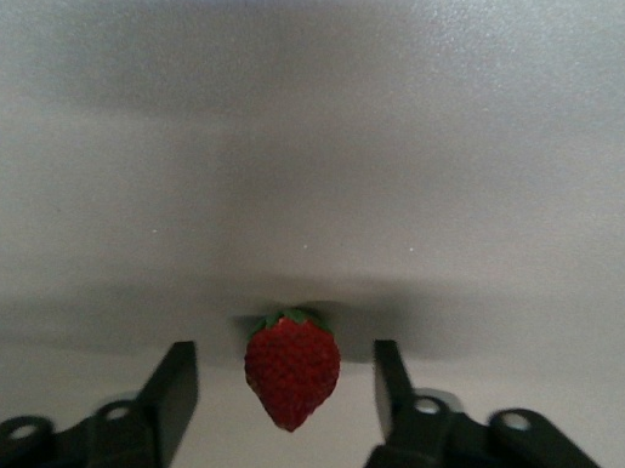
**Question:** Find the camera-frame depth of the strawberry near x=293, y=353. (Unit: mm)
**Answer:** 147mm

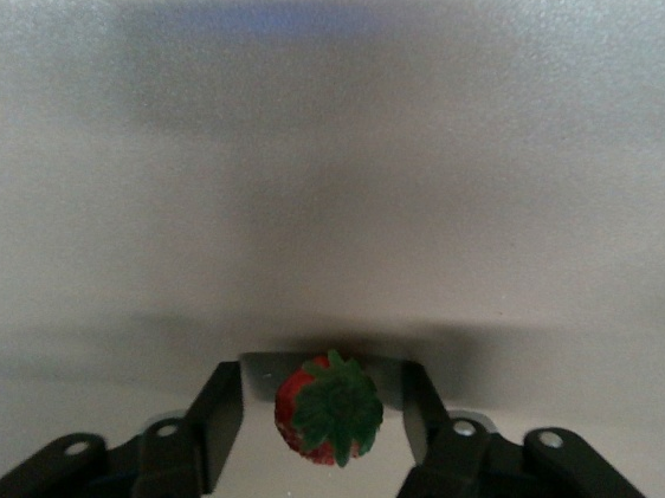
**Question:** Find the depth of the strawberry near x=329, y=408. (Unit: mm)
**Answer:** 128mm

